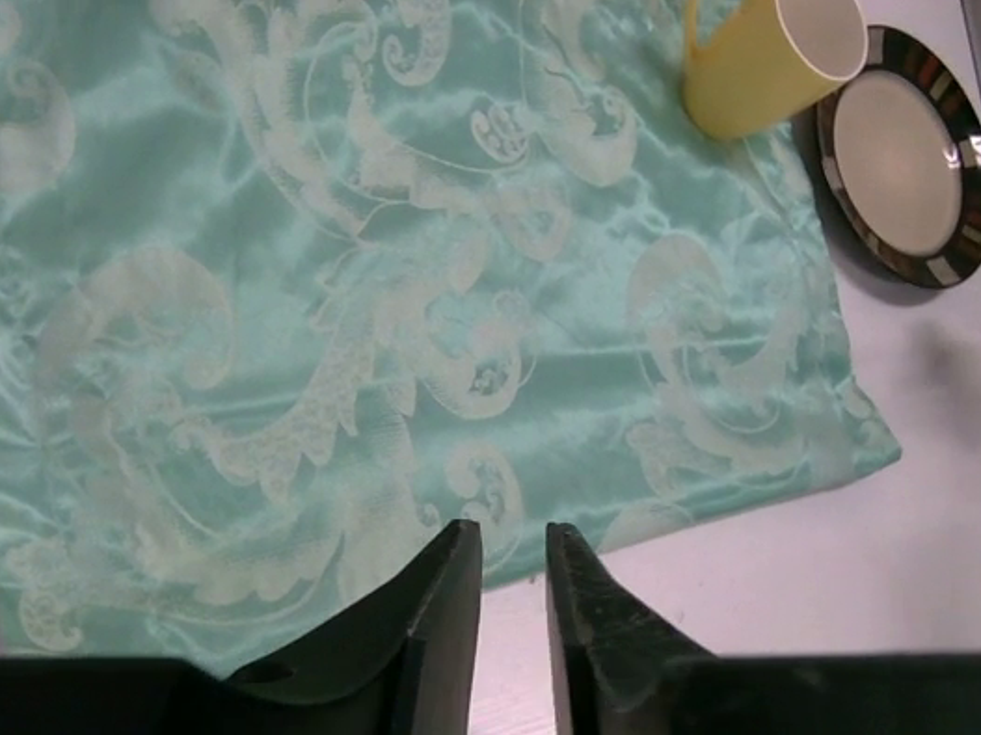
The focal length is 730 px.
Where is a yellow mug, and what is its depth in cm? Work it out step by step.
Location: (779, 54)
Endpoints: (685, 68), (860, 68)
Size in the image = 860 − 685 = 175 px
Actual size ≈ 11.2 cm
Depth = focal length × actual size / size in the image = 730 × 11.2 / 175 = 46.7 cm
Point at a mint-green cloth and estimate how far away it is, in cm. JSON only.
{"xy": [319, 278], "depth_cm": 38.3}
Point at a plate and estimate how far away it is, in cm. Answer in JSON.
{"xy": [901, 142], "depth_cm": 61.7}
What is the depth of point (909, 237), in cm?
60.5
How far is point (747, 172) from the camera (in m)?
0.532
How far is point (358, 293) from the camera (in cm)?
39.3
